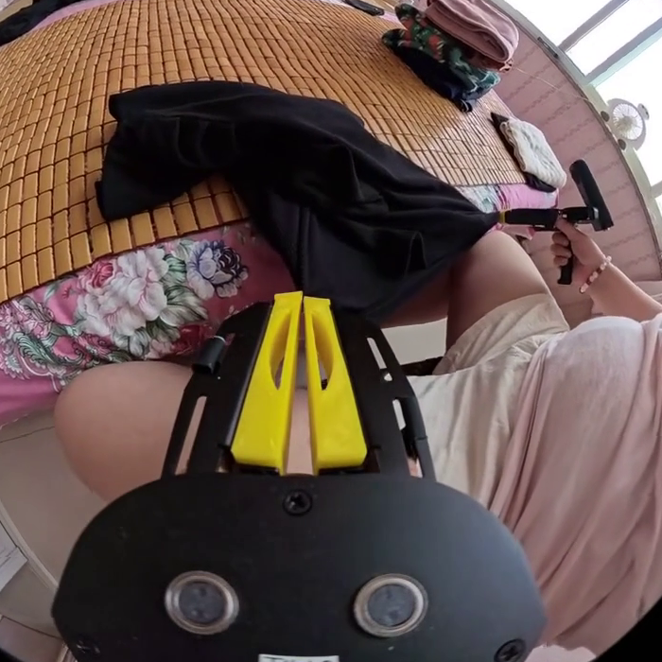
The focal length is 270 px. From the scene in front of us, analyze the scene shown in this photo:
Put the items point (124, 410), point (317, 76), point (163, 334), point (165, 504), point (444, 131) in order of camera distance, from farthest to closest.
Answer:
1. point (444, 131)
2. point (317, 76)
3. point (163, 334)
4. point (124, 410)
5. point (165, 504)

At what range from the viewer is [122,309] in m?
0.243

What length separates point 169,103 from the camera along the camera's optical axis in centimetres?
20.9

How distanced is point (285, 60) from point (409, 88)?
366 mm

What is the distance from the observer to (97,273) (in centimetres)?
22.7

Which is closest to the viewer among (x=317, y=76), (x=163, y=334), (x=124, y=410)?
(x=124, y=410)

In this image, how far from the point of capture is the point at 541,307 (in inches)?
14.67

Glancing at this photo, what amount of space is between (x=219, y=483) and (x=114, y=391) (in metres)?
0.256

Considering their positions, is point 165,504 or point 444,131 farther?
point 444,131

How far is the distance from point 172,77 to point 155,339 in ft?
1.509

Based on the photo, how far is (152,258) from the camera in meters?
0.258

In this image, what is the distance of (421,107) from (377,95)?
152 mm

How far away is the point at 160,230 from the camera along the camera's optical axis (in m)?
0.261

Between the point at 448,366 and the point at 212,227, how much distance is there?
41.9cm

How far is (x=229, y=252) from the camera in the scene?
0.299 m

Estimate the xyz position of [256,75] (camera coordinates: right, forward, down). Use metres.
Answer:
(-0.134, 0.342, -0.485)

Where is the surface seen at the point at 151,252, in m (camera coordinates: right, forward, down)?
(-0.210, 0.257, -0.087)

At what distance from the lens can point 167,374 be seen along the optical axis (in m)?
0.271

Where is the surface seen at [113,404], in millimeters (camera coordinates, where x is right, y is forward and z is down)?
(-210, 204, 80)

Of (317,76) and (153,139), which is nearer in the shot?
(153,139)

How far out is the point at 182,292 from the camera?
276mm

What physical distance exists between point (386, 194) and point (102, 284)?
0.372 meters
